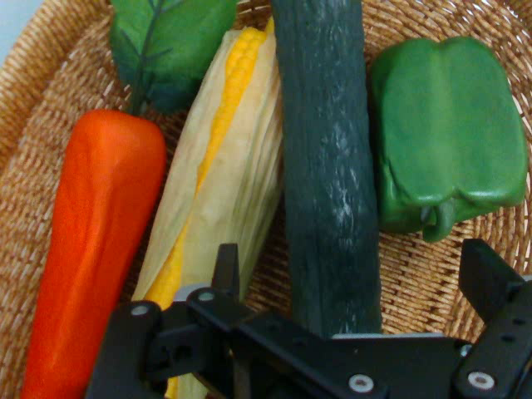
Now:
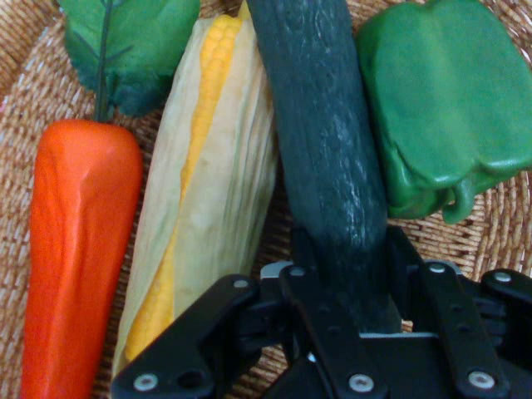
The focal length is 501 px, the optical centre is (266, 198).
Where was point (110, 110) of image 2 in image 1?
[143, 106]
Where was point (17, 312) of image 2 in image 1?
[28, 285]
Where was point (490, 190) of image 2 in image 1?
[479, 217]
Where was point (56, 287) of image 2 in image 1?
[77, 264]
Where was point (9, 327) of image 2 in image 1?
[18, 300]
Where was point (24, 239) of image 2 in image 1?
[44, 217]
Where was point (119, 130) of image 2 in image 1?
[148, 124]
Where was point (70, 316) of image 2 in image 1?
[86, 293]
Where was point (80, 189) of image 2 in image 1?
[110, 176]
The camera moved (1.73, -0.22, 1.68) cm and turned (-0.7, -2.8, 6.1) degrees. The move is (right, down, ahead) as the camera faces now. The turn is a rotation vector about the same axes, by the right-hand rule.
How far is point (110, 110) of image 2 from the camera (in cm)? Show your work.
Same point in image 1: (143, 106)
Lens distortion: small
Without the rotation = (143, 106) rotated by (0.7, 2.8, -6.1) degrees = (159, 113)
Shift in x = 159 - 110 = 49 px
Pixels from centre = 159 - 266 = -107 px
Depth = (focal length × move right - pixels from centre × move ahead) / shift = (501 × 1.73 - (-107) × 1.68) / 49 = (866.73 - (-179.76)) / 49 = 1046.49 / 49 = 21.4 cm
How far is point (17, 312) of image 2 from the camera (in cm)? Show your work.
Same point in image 1: (28, 285)
Lens distortion: small
Without the rotation = (28, 285) rotated by (0.7, 2.8, -6.1) degrees = (68, 300)
Shift in x = 68 - 17 = 51 px
Pixels from centre = 68 - 266 = -198 px
Depth = (focal length × move right - pixels from centre × move ahead) / shift = (501 × 1.73 - (-198) × 1.68) / 51 = (866.73 - (-332.64)) / 51 = 1199.37 / 51 = 23.5 cm
